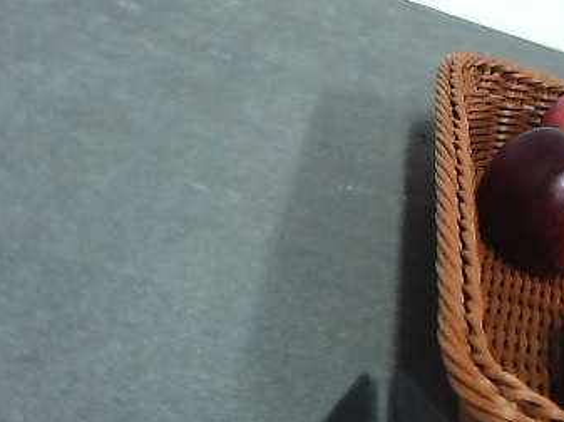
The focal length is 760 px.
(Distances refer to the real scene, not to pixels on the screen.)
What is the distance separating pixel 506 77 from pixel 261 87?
0.15 meters

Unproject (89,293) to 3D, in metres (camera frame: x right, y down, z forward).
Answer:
(-0.070, 0.031, 0.293)

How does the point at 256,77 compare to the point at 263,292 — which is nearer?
the point at 263,292

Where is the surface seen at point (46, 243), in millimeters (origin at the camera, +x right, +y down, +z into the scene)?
(-90, 13, 310)

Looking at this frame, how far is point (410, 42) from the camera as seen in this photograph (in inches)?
23.84

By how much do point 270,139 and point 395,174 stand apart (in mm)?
72

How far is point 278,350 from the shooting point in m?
0.29

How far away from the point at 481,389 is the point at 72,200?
198 millimetres

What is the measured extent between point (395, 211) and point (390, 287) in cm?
6.3

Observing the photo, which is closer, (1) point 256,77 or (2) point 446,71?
(2) point 446,71

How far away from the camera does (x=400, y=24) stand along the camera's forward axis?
2.092ft

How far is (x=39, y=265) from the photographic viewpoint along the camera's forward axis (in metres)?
0.30

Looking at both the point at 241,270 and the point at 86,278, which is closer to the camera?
the point at 86,278

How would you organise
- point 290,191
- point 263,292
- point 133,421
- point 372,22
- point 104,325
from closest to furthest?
point 133,421
point 104,325
point 263,292
point 290,191
point 372,22

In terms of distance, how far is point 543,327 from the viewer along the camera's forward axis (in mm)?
324

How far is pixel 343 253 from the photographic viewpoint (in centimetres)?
35.0

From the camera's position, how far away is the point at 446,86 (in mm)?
390

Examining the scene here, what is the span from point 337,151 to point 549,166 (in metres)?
0.13

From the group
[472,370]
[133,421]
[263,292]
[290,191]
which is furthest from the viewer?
[290,191]

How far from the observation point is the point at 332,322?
0.31m

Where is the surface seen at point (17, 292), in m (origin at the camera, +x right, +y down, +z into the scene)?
(-0.093, 0.029, 0.286)

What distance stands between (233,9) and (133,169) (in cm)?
23.8

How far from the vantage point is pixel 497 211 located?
345mm
